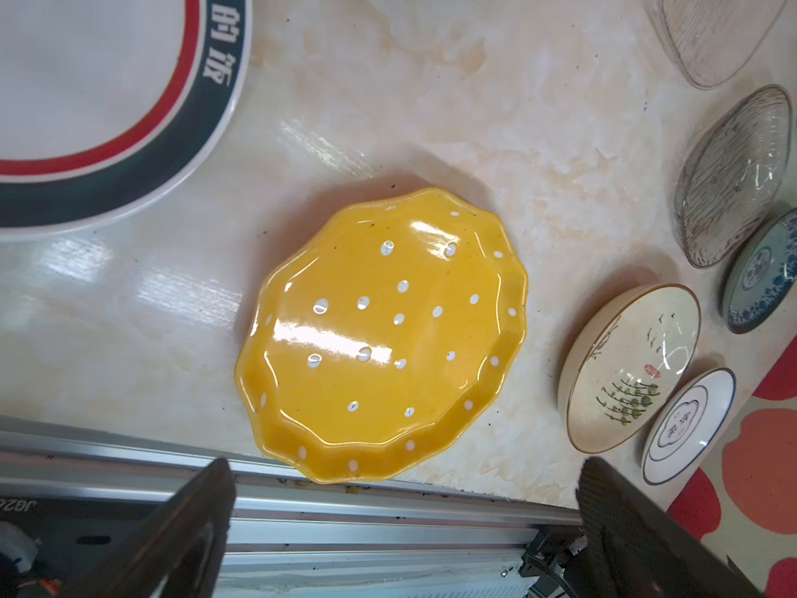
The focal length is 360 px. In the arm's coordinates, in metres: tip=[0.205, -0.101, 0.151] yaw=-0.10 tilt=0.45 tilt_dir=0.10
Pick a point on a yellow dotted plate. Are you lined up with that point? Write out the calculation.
Yellow dotted plate: pixel (389, 329)
Where the gripper would land: (304, 282)
Error right in the picture ≈ 0.053 m
Error up in the picture ≈ -0.044 m
Picture right, in the arm's axes = (cos(yaw), sin(yaw)) = (cos(-0.10), sin(-0.10)) = (0.995, -0.100)
Picture up, in the arm's axes = (-sin(yaw), cos(yaw)) = (0.100, 0.995)
Move = error right * picture right + error up * picture up = 0.053 * (0.995, -0.100) + (-0.044) * (0.100, 0.995) = (0.048, -0.049) m
Target = tip + move = (0.205, -0.101) + (0.048, -0.049) = (0.253, -0.150) m
Length of the move = sqrt(0.048^2 + (-0.049)^2) = 0.069 m
Lined up (within 0.02 m)? 0.069 >= 0.02, so no
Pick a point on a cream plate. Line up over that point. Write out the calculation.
Cream plate: pixel (629, 356)
Where the gripper would land: (304, 282)
Error right in the picture ≈ 0.327 m
Error up in the picture ≈ -0.142 m
Picture right, in the arm's axes = (cos(yaw), sin(yaw)) = (cos(-0.10), sin(-0.10)) = (0.995, -0.100)
Picture up, in the arm's axes = (-sin(yaw), cos(yaw)) = (0.100, 0.995)
Move = error right * picture right + error up * picture up = 0.327 * (0.995, -0.100) + (-0.142) * (0.100, 0.995) = (0.311, -0.174) m
Target = tip + move = (0.205, -0.101) + (0.311, -0.174) = (0.516, -0.275) m
Length of the move = sqrt(0.311^2 + (-0.174)^2) = 0.356 m
Already lined up (within 0.02 m)? 0.356 >= 0.02, so no
